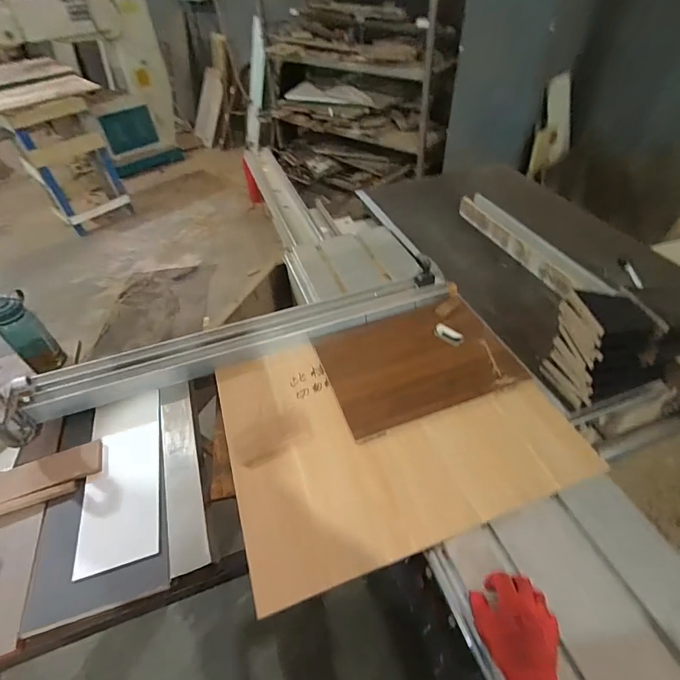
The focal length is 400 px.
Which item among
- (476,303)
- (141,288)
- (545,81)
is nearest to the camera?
(476,303)

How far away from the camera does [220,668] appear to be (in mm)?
1181

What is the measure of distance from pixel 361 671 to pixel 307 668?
15.7 centimetres

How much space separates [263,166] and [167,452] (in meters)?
1.559

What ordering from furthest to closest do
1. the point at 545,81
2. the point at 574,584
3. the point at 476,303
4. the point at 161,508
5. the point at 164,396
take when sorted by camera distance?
the point at 545,81 > the point at 476,303 > the point at 164,396 > the point at 161,508 > the point at 574,584

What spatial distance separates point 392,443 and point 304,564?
10.59 inches

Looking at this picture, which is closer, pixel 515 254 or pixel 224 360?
pixel 224 360

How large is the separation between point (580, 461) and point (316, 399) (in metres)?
0.522

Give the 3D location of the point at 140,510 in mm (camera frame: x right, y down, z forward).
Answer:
(-391, 334, 775)

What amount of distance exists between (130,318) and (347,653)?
76.01 inches

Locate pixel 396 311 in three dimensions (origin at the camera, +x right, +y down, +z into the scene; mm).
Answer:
(148, -73, 1037)

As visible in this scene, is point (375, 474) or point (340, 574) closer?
point (340, 574)

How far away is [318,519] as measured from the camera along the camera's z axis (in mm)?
716

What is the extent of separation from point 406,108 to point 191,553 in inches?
104.42

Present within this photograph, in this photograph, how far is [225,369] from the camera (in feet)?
3.128

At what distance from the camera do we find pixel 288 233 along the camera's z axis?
5.131 feet

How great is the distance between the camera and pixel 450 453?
763 millimetres

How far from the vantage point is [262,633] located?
121.5 cm

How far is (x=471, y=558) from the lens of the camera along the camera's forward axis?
66.0cm

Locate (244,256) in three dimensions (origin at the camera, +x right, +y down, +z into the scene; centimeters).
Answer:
(-61.3, -53.8, 254.3)

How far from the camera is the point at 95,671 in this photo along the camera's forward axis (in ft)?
3.819

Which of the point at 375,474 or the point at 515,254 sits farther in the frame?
the point at 515,254

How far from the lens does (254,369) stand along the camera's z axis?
37.70 inches
